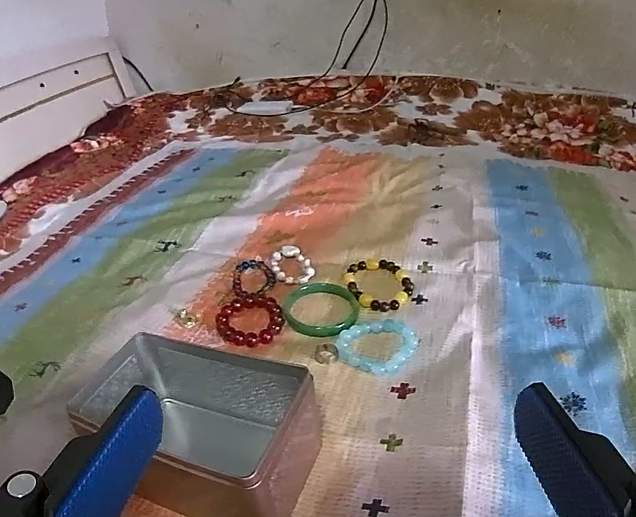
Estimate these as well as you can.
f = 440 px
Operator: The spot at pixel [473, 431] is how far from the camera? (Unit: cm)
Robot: Depth: 27.7 cm.
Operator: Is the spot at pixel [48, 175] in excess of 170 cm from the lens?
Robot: no
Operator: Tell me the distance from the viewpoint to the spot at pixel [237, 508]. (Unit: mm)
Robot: Its depth is about 207 mm.
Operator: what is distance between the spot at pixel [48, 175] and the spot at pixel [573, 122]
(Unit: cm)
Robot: Looks like 122.2 cm.
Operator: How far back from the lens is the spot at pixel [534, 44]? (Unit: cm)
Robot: Estimated at 95.3 cm.
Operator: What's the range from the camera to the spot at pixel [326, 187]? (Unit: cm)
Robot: It's roughly 69.3 cm from the lens.
